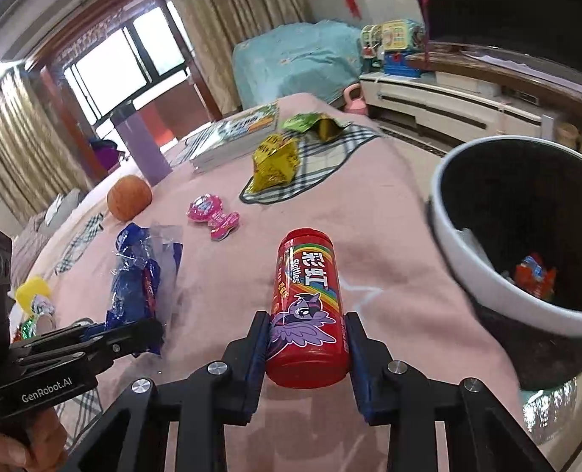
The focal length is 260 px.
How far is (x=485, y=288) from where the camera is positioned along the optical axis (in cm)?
10.7

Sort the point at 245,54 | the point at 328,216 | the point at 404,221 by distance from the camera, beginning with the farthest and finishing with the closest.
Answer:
the point at 245,54 → the point at 328,216 → the point at 404,221

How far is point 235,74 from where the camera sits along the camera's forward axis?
6.387ft

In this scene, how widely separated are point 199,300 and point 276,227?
94 millimetres

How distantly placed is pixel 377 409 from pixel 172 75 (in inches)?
165.03

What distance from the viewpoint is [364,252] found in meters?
0.175

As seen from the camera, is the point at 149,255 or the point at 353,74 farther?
the point at 353,74

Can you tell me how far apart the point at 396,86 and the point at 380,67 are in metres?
0.307

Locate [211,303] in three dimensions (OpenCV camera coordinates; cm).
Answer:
(-6.5, 5.3, 19.9)

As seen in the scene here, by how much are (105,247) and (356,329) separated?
0.472m

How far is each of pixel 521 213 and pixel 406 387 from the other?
265mm

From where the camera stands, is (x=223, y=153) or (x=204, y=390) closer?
(x=204, y=390)

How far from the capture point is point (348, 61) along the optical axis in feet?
4.477

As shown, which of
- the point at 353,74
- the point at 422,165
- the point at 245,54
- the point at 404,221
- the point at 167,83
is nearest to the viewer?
the point at 404,221

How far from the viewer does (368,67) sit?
1.386 metres

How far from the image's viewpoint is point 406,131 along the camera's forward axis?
1.302 meters

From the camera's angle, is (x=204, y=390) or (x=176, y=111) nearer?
(x=204, y=390)

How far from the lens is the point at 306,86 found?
142.8cm

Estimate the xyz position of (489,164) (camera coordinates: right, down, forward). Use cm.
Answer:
(19.2, -7.4, 19.4)

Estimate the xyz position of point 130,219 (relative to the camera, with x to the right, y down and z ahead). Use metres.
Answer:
(-0.302, -0.035, 0.425)

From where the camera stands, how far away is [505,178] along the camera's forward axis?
0.642 ft

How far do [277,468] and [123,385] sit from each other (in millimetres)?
154

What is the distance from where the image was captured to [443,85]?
89.2cm
